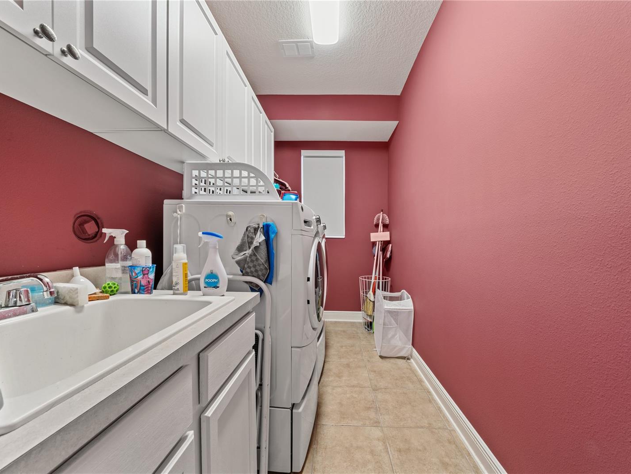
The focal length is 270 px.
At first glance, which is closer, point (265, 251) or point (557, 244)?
point (557, 244)

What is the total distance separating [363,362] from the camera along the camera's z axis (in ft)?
7.77

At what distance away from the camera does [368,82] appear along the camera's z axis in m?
2.77

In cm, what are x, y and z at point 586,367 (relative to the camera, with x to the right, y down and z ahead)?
(78, 37, 75)

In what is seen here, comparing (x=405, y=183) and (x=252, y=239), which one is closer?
(x=252, y=239)

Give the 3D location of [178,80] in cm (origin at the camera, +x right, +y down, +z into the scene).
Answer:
(-59, -68, 120)

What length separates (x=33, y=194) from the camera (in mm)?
934

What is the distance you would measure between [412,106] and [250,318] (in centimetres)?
241

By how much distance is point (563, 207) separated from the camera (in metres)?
0.83

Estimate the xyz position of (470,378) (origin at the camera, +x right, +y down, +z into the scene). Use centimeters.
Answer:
(83, 75, 141)

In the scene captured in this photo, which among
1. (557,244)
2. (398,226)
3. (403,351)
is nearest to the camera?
(557,244)

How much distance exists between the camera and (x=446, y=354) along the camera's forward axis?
1727 mm

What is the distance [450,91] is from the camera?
168 cm

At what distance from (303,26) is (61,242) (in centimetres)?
212

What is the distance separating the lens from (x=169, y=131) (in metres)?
1.14

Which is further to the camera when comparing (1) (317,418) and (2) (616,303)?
(1) (317,418)

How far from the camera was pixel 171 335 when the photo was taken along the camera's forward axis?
0.62 m

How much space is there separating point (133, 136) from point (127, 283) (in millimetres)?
633

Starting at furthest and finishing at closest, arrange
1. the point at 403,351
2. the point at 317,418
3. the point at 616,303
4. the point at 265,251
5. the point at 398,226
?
the point at 398,226 → the point at 403,351 → the point at 317,418 → the point at 265,251 → the point at 616,303

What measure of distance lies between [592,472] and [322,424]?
123 centimetres

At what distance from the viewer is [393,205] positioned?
3244 mm

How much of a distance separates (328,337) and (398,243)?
1297 mm

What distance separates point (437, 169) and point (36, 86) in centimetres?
200
